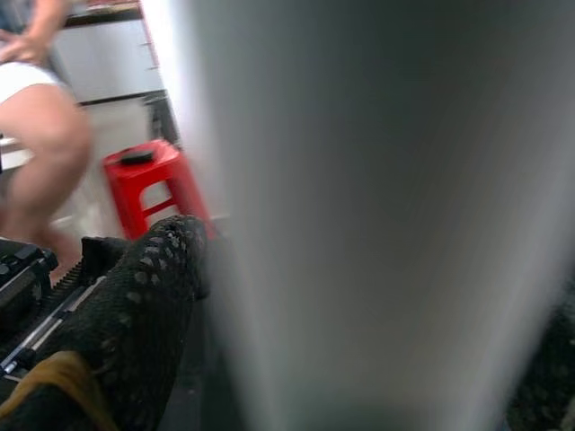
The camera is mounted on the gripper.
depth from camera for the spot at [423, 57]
4.4 centimetres
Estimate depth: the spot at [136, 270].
6.5 centimetres
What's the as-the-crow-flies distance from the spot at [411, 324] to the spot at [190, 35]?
6.7 centimetres
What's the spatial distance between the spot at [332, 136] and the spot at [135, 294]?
4.1 centimetres
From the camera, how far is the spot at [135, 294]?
6.1 centimetres
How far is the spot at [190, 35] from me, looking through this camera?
6.9 centimetres
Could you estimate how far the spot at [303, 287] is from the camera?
6.3 centimetres
